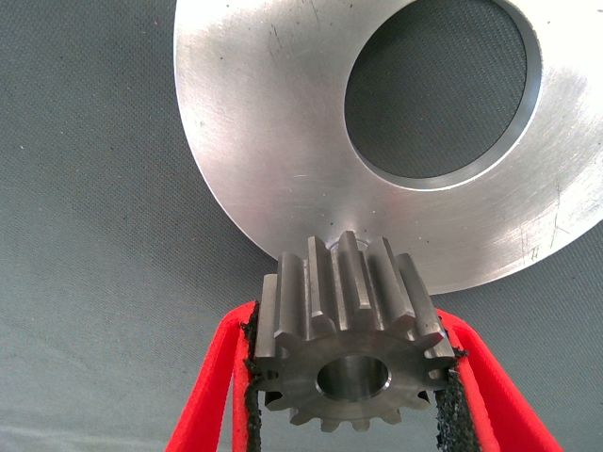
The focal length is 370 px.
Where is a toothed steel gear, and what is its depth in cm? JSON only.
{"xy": [352, 346], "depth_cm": 7.3}
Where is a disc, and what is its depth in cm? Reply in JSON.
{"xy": [265, 66], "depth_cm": 9.0}
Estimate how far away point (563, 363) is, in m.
0.163
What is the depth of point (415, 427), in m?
0.191
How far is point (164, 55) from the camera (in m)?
0.095
